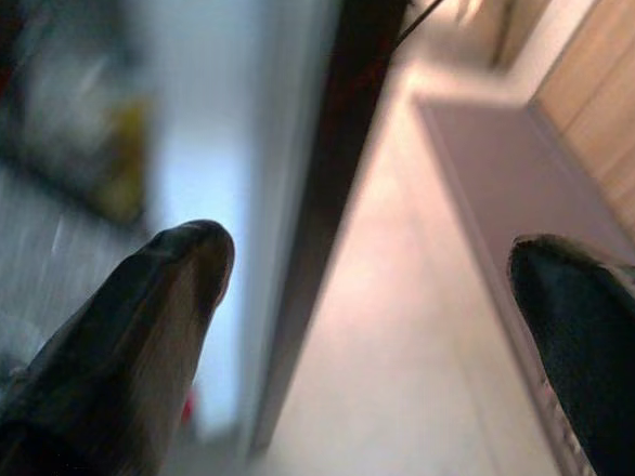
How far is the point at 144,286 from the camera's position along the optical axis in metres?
0.067

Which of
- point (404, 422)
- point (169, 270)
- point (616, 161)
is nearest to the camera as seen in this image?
point (169, 270)

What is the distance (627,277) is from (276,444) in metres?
0.807

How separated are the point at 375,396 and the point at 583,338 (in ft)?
2.668

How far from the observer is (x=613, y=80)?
3.456 feet

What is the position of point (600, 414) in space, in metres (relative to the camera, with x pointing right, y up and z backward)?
(0.047, -0.029, -0.073)

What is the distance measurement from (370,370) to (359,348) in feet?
0.150

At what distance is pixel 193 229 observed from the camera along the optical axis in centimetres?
9.1

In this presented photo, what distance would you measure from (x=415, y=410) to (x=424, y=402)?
2.3 cm

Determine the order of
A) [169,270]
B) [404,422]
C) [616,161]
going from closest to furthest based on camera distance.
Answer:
1. [169,270]
2. [404,422]
3. [616,161]

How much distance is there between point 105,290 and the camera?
0.223 feet

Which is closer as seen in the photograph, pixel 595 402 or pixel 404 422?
pixel 595 402

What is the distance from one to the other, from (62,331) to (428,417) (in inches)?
34.22

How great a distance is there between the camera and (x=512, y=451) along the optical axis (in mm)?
826

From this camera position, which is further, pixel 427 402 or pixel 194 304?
pixel 427 402

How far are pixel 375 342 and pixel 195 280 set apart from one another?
0.841 m

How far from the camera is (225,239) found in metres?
0.104

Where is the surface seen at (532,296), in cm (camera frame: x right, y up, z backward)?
(4.6, -1.2, -9.3)

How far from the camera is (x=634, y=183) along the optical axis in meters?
1.046

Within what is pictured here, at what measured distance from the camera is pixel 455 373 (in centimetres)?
88.0

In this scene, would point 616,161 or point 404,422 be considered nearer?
point 404,422

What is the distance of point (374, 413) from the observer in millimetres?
822

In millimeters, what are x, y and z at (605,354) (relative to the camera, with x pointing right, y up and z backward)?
(46, -19, -71)
